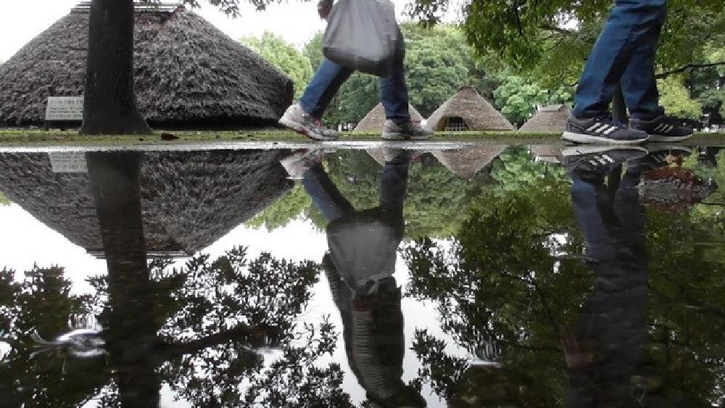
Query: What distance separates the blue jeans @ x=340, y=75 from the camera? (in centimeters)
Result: about 420.8 cm
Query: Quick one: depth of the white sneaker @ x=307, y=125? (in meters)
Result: about 4.375 m
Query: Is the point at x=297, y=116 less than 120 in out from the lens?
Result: no
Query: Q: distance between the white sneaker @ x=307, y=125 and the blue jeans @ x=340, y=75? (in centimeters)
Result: about 31.2 cm
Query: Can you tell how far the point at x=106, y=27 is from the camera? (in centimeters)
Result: about 562.6 cm
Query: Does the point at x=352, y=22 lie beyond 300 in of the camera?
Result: no
